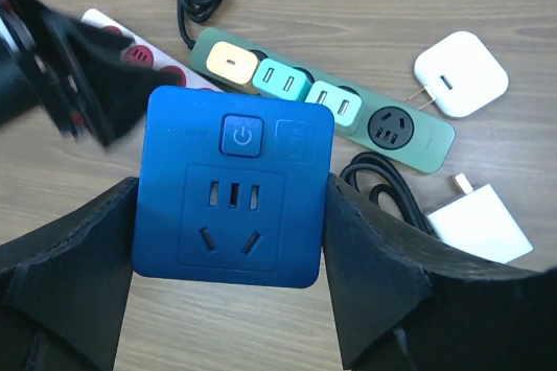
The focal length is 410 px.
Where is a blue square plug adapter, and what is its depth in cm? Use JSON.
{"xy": [233, 179], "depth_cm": 12.6}
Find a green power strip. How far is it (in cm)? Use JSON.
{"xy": [427, 138], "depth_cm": 33.4}
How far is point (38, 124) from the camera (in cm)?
48.7
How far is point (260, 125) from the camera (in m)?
0.125
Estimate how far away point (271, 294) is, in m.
0.384
